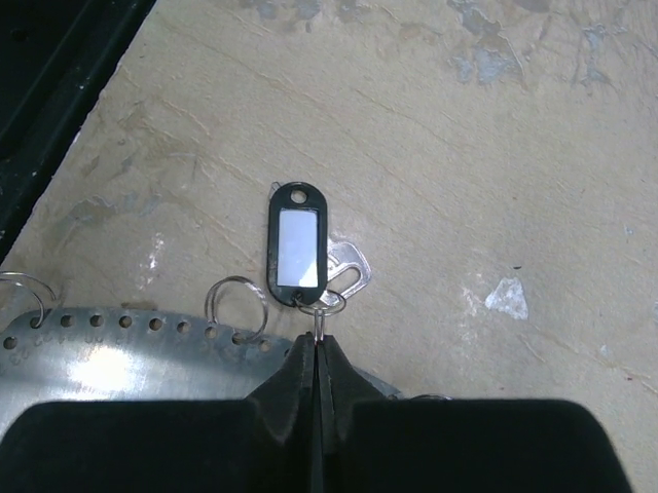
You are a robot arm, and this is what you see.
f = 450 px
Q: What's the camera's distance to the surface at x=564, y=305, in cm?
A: About 17.6 cm from the camera.
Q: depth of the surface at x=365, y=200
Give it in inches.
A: 7.0 in or so.
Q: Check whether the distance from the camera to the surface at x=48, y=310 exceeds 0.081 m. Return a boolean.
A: True
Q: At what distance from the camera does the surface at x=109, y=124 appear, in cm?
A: Somewhere near 17.4 cm.
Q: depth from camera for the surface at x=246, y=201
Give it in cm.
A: Around 17.2 cm.
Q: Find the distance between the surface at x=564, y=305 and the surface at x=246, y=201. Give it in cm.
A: Straight line: 13.1 cm.
